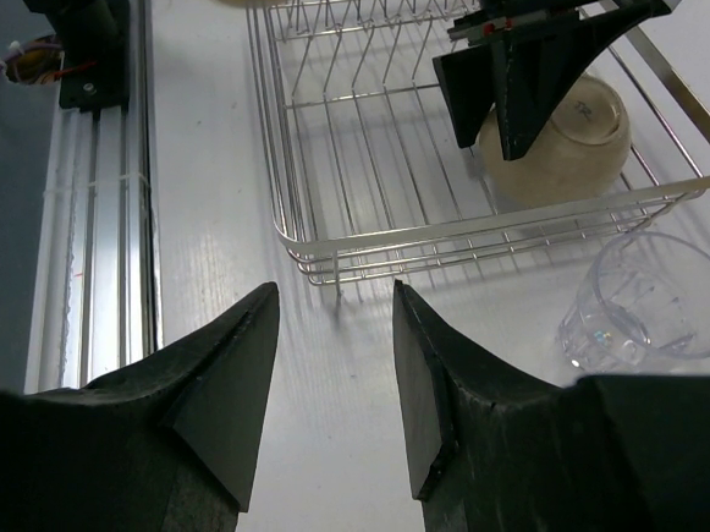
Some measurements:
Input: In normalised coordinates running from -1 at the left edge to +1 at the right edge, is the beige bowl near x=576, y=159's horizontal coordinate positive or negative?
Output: positive
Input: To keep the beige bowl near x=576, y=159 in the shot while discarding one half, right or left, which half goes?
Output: left
